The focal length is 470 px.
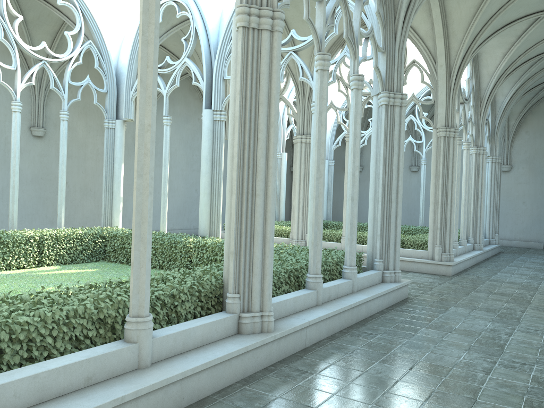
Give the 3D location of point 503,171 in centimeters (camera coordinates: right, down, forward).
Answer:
(1176, -163, 2389)

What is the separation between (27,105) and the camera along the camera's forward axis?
16057 mm

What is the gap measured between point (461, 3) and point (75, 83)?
10.4m

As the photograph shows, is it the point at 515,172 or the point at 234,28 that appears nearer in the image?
the point at 234,28

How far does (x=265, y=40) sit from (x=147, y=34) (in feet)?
5.38

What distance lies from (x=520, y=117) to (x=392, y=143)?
17129 mm

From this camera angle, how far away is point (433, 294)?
10081mm

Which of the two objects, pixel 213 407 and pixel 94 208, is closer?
pixel 213 407

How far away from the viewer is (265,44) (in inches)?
212

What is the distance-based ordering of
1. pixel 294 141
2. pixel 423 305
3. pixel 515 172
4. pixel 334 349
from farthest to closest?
pixel 515 172 > pixel 294 141 > pixel 423 305 > pixel 334 349

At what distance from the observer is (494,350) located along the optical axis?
6.22 meters

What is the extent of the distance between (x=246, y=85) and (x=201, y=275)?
230cm

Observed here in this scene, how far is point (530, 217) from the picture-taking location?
76.1 feet

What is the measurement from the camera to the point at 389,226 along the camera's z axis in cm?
926

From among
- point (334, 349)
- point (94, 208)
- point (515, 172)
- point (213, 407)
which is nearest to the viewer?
point (213, 407)

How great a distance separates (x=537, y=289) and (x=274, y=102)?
359 inches

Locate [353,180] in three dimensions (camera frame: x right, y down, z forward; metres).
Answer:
(1.38, -0.39, 8.00)

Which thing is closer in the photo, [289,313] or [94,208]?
[289,313]

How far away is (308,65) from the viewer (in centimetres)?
1517

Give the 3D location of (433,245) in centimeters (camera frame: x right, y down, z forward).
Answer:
(456, 118, 1332)

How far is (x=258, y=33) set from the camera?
538 cm

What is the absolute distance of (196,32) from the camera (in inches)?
483

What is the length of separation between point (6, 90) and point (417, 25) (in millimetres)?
12999
